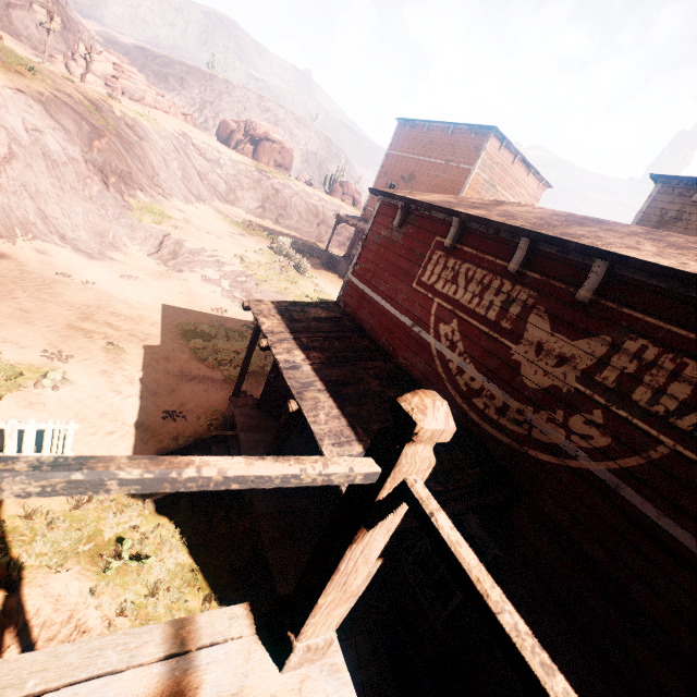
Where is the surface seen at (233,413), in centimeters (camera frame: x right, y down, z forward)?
(-288, 162, 873)

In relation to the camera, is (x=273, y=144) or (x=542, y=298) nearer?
(x=542, y=298)

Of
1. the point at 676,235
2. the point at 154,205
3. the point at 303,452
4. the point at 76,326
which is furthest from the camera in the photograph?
the point at 154,205

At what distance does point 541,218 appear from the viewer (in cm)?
568

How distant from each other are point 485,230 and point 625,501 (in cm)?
407

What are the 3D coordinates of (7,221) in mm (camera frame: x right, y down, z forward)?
(-13915, -5171, 14203)

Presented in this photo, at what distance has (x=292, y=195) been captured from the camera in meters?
40.9

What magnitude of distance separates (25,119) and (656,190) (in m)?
25.4

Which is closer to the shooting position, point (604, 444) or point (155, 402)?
point (604, 444)

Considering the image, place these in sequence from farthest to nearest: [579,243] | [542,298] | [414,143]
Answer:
[414,143]
[542,298]
[579,243]

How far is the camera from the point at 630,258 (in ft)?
12.1

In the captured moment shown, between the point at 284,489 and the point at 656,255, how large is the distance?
22.9ft

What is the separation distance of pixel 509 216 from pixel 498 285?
132cm

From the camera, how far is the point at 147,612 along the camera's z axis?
5.30 m

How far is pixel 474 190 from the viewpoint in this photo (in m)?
20.5

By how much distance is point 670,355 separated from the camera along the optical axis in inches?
137

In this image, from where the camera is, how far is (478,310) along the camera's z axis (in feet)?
18.0

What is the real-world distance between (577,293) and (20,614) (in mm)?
8378

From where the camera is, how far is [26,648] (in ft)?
14.7

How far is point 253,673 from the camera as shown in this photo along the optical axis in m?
1.25

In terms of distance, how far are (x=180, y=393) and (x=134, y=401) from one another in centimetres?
123

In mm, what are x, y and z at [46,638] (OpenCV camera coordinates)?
(-4001, 3842, 4613)

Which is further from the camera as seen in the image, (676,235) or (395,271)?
(395,271)
